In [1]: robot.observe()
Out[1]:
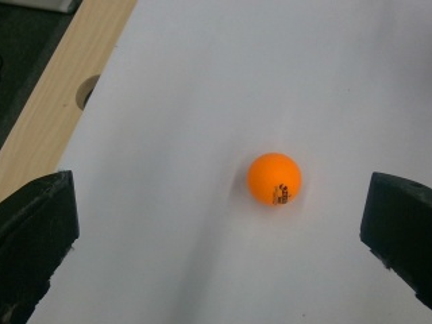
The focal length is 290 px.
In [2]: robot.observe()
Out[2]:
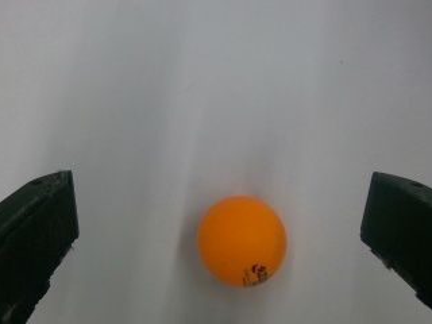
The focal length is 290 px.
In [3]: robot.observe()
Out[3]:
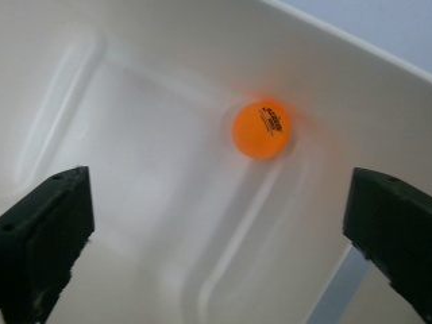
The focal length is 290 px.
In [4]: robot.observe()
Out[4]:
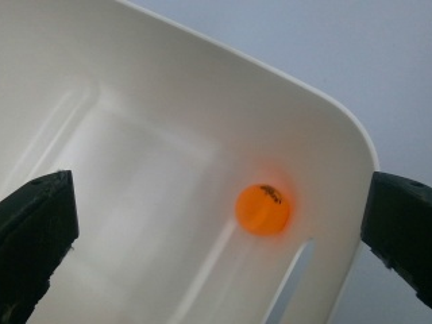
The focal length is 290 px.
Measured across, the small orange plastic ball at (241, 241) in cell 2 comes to 38 mm.
